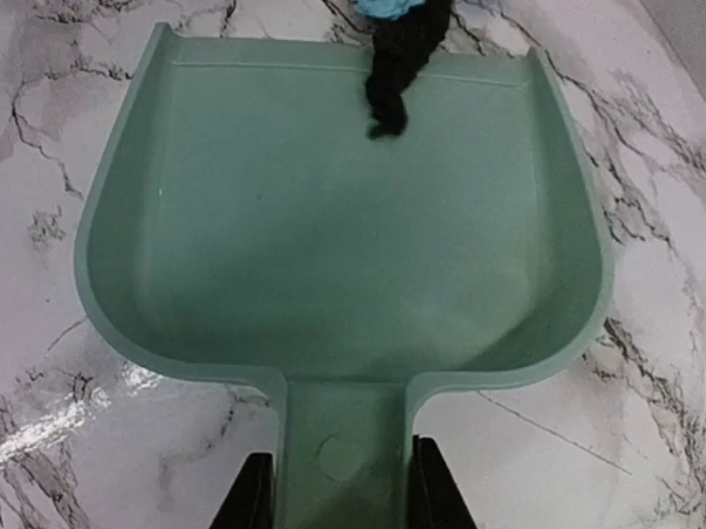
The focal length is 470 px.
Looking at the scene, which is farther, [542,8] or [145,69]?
[542,8]

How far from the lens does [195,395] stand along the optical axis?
152mm

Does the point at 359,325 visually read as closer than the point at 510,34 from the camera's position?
Yes

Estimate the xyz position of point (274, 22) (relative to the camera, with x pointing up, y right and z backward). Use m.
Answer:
(0.091, -0.028, -0.160)

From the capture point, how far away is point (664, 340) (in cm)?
17.5

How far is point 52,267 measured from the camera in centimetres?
14.7

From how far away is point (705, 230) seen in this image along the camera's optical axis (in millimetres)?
180

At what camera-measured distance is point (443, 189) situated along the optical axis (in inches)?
6.21

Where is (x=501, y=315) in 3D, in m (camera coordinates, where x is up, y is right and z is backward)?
(-0.017, 0.047, -0.145)

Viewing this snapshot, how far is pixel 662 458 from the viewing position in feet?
0.571

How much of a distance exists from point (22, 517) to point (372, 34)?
9.43 inches

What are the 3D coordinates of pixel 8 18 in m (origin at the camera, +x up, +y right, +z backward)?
(0.105, -0.148, -0.146)

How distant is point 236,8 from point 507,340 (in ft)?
0.500

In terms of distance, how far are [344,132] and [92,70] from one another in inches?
3.97

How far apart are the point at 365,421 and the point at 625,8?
0.218 metres

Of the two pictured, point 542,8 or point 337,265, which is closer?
point 337,265

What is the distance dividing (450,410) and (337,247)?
7.1cm

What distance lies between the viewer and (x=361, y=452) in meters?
0.095

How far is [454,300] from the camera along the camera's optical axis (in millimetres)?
148

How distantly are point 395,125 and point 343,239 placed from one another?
45 millimetres

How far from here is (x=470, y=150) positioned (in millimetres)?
161
